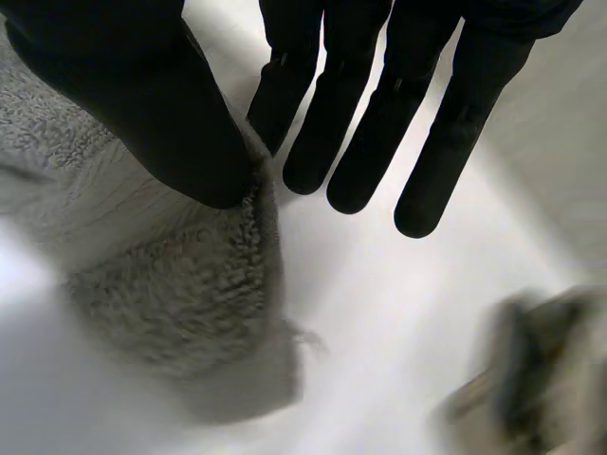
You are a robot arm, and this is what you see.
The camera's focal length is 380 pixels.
Please tell me whether the point at column 450, row 373 or the point at column 480, row 231 is farther from the camera. Tell me briefly.
It would be the point at column 480, row 231.
what's the gap in depth from the point at column 298, row 426 to the point at column 579, row 205
Tell me briefly.
By about 31.6 centimetres.
Depth of the point at column 553, row 258 from the viewer? Tell me briefly.
Looks like 56.5 centimetres.
Which is nearer to us in this shot, the point at column 557, row 400 or the point at column 544, row 245? Tell me briefly.
The point at column 557, row 400, I think.
